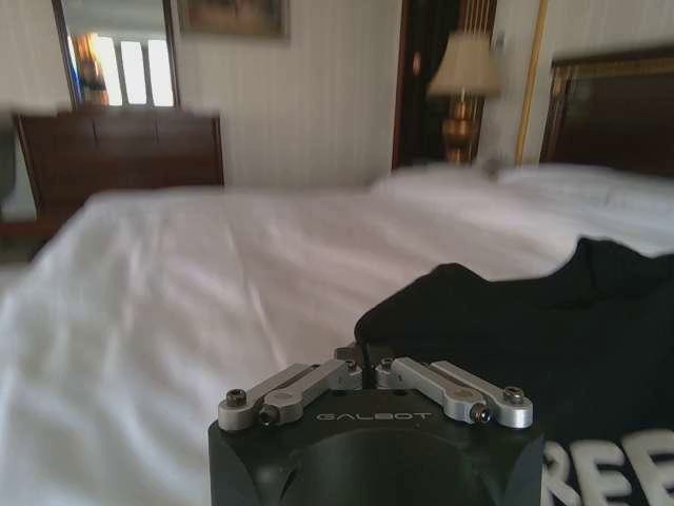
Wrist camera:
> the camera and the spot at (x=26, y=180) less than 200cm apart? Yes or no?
No
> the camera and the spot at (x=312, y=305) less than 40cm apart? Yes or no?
No
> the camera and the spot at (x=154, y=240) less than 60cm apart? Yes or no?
No
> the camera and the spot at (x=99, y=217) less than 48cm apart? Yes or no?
No
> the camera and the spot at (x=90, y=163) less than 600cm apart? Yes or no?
Yes
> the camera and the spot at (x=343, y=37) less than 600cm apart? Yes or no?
Yes
